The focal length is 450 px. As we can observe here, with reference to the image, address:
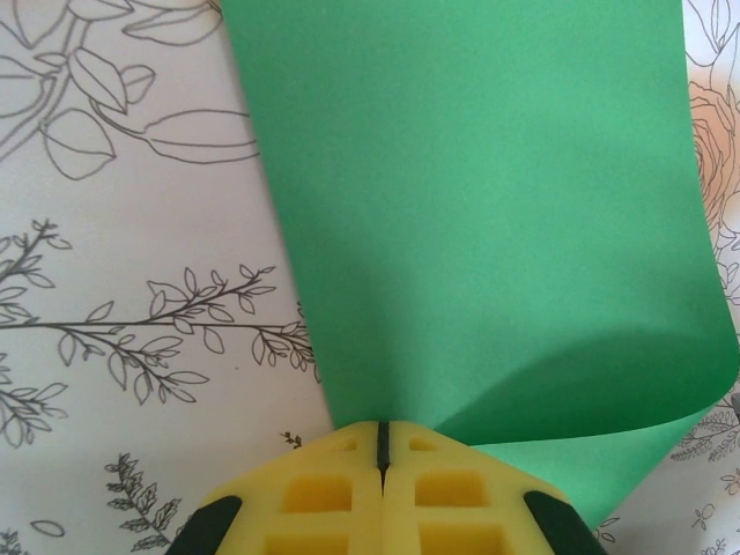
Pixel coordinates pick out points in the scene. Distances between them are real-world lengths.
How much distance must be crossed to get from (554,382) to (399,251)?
5.0 centimetres

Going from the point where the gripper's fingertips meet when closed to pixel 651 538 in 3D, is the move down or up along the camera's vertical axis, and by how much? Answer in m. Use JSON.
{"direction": "down", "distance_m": 0.046}

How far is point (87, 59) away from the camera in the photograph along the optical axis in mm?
64

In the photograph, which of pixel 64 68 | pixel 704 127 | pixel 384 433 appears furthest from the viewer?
pixel 704 127

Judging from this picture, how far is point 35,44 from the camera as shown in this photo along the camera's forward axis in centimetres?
6.1

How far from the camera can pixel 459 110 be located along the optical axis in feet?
0.28

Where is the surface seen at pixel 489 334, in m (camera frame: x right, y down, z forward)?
(0.024, 0.012, 0.095)

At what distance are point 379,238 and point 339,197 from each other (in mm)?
11

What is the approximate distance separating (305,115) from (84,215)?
3.8cm

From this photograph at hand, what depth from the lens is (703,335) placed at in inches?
4.55

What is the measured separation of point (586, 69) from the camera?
3.62 inches

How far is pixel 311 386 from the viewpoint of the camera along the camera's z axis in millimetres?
86

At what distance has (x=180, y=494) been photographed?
81 millimetres

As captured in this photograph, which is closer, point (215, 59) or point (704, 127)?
point (215, 59)

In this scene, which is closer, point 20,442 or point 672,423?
point 20,442

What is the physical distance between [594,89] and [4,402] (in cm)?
12.1

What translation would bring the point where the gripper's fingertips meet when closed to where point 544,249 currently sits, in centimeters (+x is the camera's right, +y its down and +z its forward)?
(3.5, -4.1, 0.3)

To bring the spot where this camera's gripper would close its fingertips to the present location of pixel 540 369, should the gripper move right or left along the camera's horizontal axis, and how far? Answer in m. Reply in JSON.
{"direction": "right", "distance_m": 0.036}

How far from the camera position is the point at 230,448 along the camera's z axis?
8.3 cm

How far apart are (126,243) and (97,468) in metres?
0.04

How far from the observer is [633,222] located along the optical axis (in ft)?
0.34

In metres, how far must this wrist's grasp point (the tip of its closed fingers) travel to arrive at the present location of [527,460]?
0.04

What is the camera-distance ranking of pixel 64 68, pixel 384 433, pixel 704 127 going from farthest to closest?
1. pixel 704 127
2. pixel 384 433
3. pixel 64 68

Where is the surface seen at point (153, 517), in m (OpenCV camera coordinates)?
(-0.040, 0.043, 0.080)

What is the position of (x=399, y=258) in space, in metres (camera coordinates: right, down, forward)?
(0.005, -0.004, 0.085)

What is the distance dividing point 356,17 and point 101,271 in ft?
0.19
